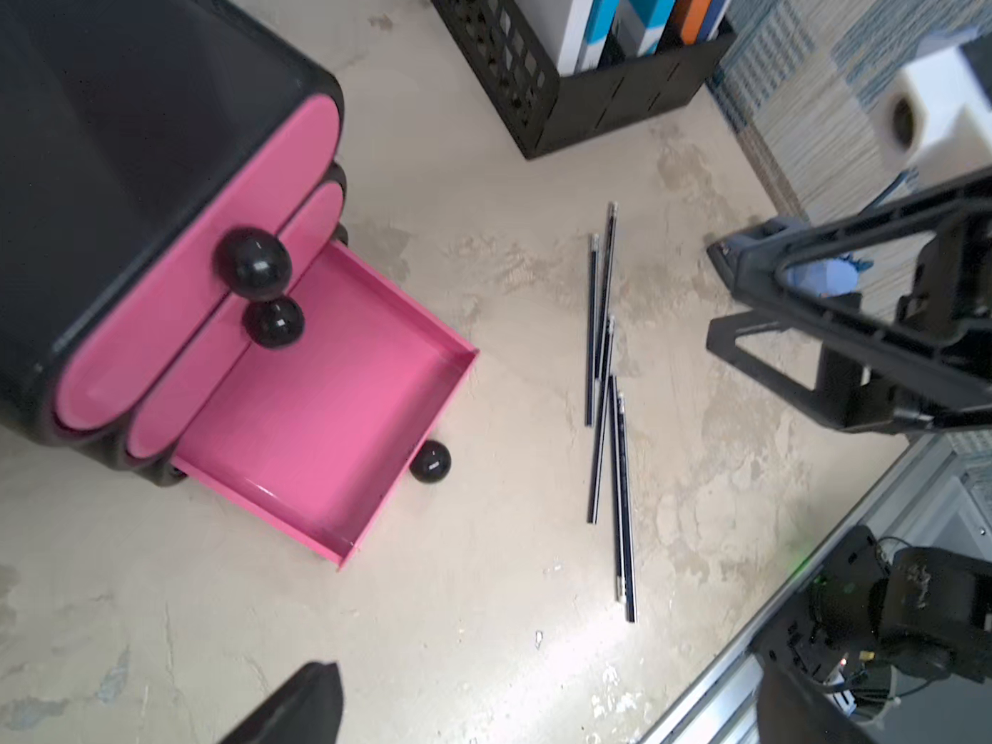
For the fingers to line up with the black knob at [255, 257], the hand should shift 5.1 inches to the left.
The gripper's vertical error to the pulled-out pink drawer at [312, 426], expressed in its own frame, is 2.8 inches down.
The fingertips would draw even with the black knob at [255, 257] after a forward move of 5.9 inches.
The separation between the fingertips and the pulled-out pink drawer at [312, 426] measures 12.2 inches.
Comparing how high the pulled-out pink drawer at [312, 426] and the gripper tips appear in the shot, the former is higher.
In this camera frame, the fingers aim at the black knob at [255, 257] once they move up.
